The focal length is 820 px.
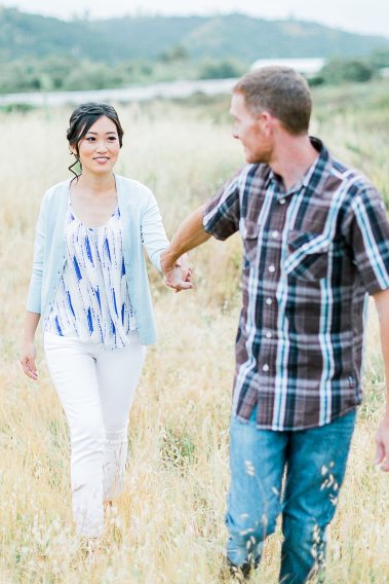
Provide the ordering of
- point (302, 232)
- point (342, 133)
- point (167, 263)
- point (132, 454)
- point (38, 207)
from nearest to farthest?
point (302, 232) → point (167, 263) → point (132, 454) → point (38, 207) → point (342, 133)

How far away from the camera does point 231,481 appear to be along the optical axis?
8.55 feet

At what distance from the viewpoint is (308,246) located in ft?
7.64

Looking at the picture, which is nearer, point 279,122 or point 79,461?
point 279,122

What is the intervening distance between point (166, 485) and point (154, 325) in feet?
2.75

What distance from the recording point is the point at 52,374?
134 inches

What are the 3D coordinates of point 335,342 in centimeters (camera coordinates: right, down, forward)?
(41, 15, 241)

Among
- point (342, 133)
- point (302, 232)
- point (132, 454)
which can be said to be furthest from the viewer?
point (342, 133)

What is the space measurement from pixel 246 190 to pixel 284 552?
1184 millimetres

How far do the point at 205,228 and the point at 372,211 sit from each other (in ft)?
2.18

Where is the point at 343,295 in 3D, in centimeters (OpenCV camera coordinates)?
(44, 1, 240)

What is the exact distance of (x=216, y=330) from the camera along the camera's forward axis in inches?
227

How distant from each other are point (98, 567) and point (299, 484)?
3.08 ft

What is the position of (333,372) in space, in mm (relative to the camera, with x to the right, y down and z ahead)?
(408, 237, 2410)

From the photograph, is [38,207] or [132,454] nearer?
[132,454]

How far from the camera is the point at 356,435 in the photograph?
13.7 ft

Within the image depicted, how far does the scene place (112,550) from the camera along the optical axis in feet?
10.6

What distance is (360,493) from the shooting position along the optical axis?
3.56 m

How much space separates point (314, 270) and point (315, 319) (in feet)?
0.48

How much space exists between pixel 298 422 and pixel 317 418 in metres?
0.06

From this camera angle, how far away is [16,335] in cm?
590

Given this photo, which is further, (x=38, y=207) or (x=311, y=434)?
(x=38, y=207)

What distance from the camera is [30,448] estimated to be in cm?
404
